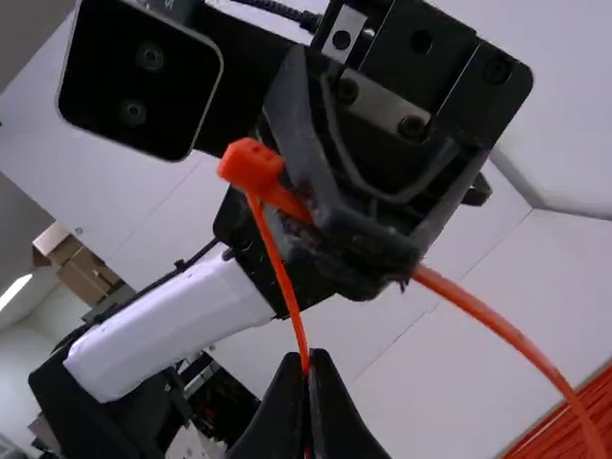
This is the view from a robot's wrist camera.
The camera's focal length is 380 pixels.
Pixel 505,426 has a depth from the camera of 52 cm.
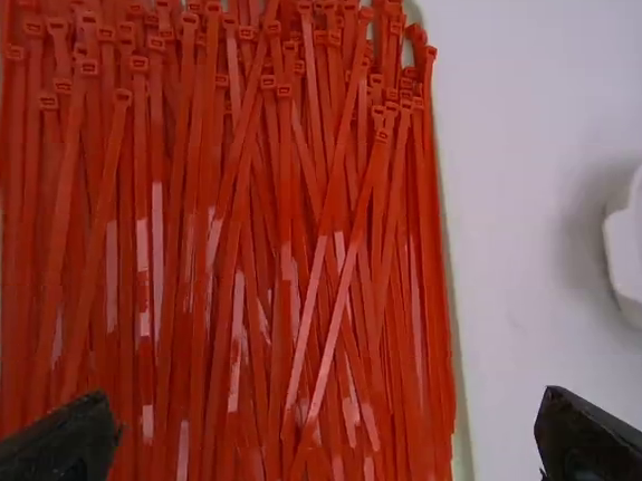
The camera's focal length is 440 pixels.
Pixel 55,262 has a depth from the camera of 22 cm.
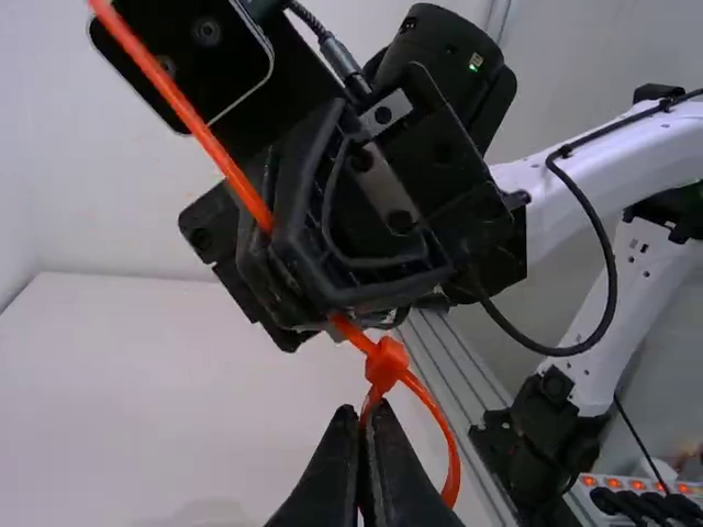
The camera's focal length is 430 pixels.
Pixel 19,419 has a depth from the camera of 51 cm.
